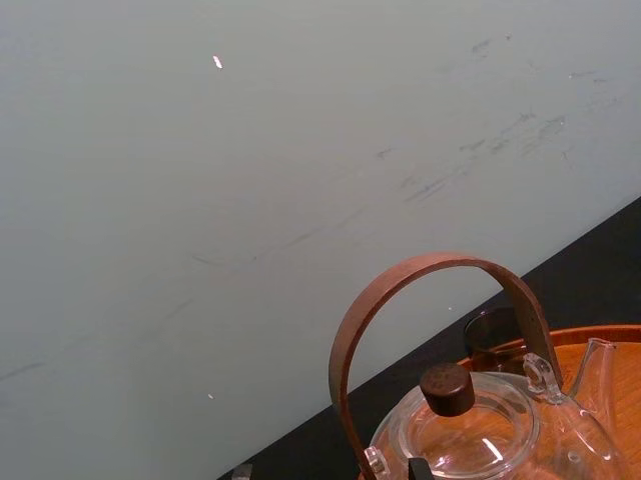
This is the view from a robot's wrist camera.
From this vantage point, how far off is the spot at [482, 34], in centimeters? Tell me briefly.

Maybe 42.4 cm.

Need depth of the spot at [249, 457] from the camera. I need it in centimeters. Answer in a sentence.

I'd estimate 38.4 cm.

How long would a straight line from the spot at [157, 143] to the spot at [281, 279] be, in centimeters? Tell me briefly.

Approximately 16.6 cm.

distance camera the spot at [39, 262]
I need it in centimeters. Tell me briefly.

Maybe 32.4 cm.

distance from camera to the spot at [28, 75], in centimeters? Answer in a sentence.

I'd say 30.7 cm.

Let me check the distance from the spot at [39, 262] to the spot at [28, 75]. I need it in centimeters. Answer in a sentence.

It comes to 14.8 cm.

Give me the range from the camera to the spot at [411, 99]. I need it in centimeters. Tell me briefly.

Around 40.9 cm.

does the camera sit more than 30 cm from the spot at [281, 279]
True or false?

True

